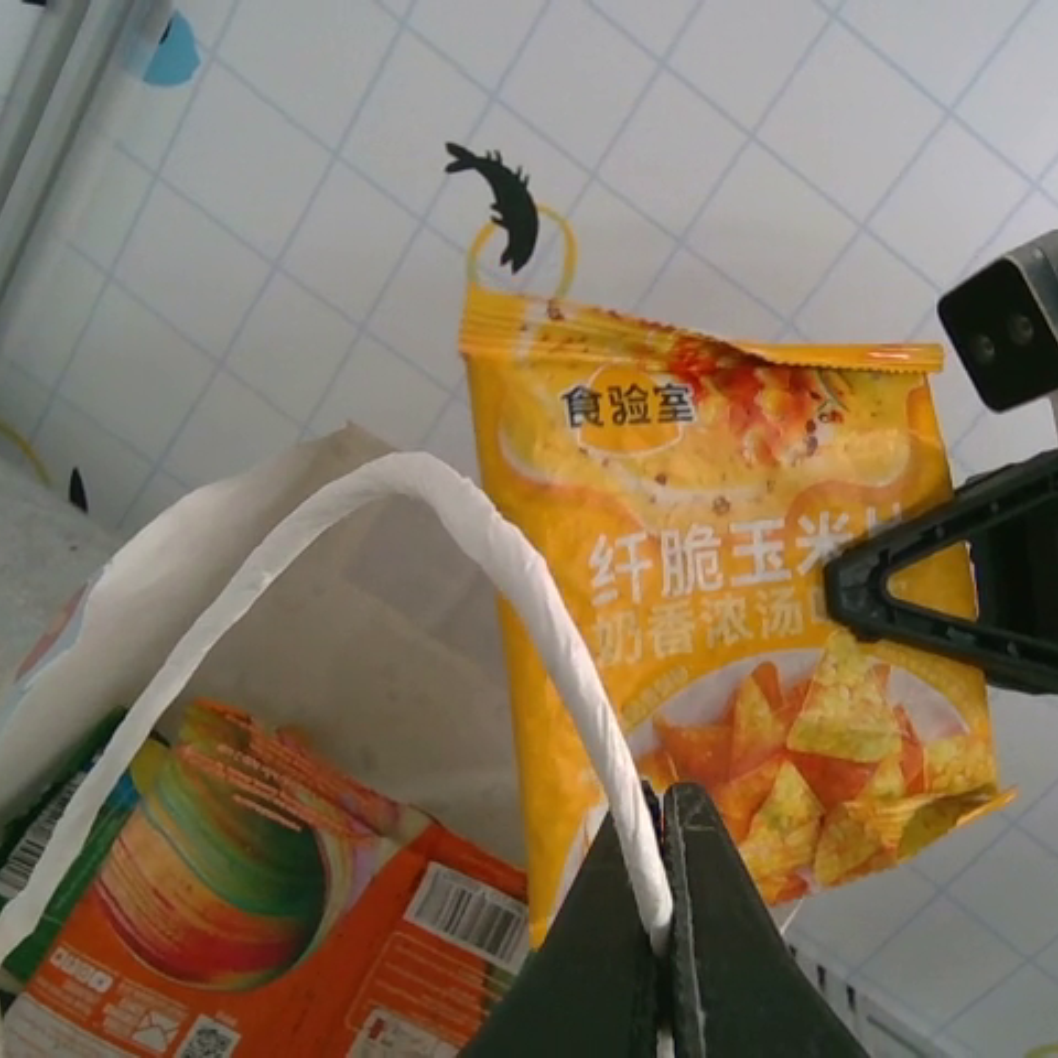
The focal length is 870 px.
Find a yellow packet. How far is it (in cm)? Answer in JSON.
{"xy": [684, 472], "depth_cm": 20.3}
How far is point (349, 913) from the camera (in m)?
0.22
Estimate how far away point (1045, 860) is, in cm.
62.8
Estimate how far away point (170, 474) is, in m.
0.61
